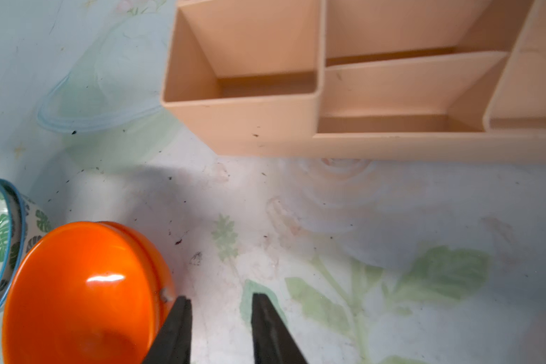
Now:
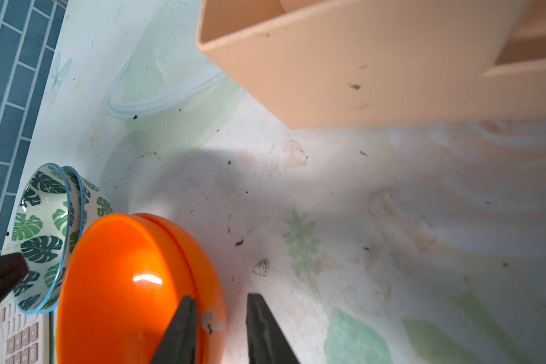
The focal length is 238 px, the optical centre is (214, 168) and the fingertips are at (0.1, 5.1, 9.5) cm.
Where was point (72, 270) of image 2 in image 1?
[21, 280]
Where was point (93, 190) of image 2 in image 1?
[30, 203]
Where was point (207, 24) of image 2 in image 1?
[168, 89]
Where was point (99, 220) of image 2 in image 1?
[58, 229]
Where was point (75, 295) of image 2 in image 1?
[23, 303]
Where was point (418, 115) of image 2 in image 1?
[291, 152]
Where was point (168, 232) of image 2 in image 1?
[131, 235]
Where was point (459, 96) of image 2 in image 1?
[307, 145]
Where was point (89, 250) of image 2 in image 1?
[44, 258]
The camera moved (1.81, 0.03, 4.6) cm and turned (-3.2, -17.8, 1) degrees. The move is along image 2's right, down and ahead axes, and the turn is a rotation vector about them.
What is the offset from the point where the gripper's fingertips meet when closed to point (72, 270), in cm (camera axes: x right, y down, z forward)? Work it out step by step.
Match in image 1: (21, 280)
Lens distortion: small
With the camera's turn undone = (21, 280) rotated by (3.2, 17.8, -1) degrees = (126, 250)
Shift in x = 126 - 72 = 54 px
Pixels from centre = 126 - 214 = -88 px
Depth = (focal length * move right - pixels from centre * move ahead) / shift = (238 * 1.81 - (-88) * 4.6) / 54 = (430.78 - (-404.8)) / 54 = 835.58 / 54 = 15.5 cm
Right of the camera: about -9.3 cm
Down from the camera: about 6.2 cm
From the fingertips = (right, down, depth) - fingertips = (-9.3, 6.2, 15.5) - (0.1, 5.1, 9.5) = (-9.4, 1.1, 6.0) cm
Between the fingers? no
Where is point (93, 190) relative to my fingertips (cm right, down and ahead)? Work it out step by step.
Match in image 1: (30, 203)
Lens distortion: small
With the camera's turn undone = (30, 203) rotated by (3.2, 17.8, -1) degrees = (129, 187)
Shift in x = 129 - 93 = 36 px
Pixels from centre = 129 - 214 = -85 px
Depth = (focal length * move right - pixels from centre * move ahead) / shift = (238 * 1.81 - (-85) * 4.6) / 36 = (430.78 - (-391)) / 36 = 821.78 / 36 = 22.8 cm
Right of the camera = (x - centre x) * depth / focal length = (93 - 214) * 22.8 / 238 = -11.6 cm
Down from the camera = (y - centre y) * depth / focal length = (190 - 168) * 22.8 / 238 = 2.1 cm
From the fingertips = (right, down, depth) - fingertips = (-11.6, 2.1, 22.8) - (0.1, 5.1, 9.5) = (-11.7, -3.0, 13.3) cm
Between the fingers? no
